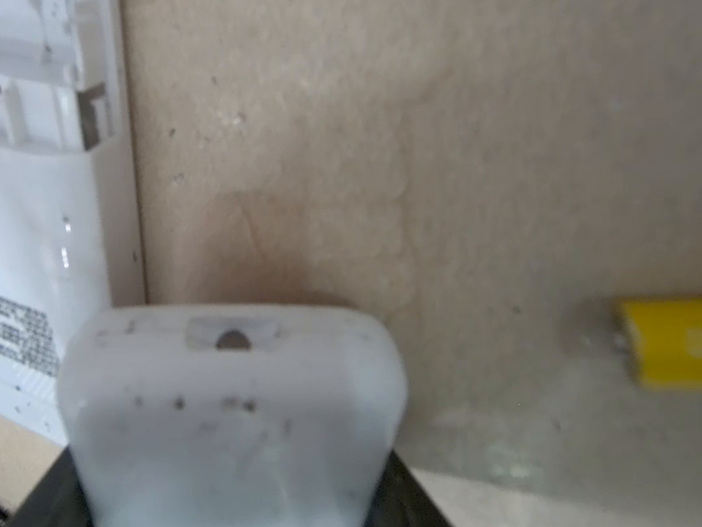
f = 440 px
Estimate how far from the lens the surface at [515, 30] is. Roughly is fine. 6 centimetres
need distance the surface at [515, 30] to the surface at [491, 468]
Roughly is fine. 8 centimetres
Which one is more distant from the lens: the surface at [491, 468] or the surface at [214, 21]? the surface at [491, 468]
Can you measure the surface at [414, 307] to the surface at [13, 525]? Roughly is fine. 7 centimetres
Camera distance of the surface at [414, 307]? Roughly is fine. 8 centimetres
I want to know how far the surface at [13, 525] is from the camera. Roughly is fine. 6 centimetres
